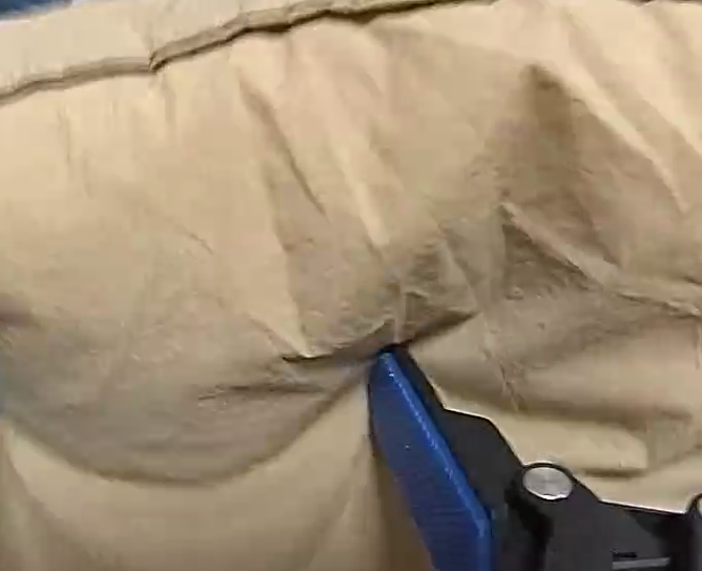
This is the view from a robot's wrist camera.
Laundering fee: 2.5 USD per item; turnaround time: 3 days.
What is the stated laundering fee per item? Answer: 2.5 USD per item
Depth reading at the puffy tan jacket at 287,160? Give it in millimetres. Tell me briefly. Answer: About 110 millimetres.
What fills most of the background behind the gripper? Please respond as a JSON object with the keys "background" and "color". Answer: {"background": "fabric", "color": "tan"}
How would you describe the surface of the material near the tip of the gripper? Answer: The surface is wrinkled, with creases and folds gathering around the tip.
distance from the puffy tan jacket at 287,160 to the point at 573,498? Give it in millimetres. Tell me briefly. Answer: 72 millimetres
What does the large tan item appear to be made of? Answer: It appears to be made of a soft woven fabric.
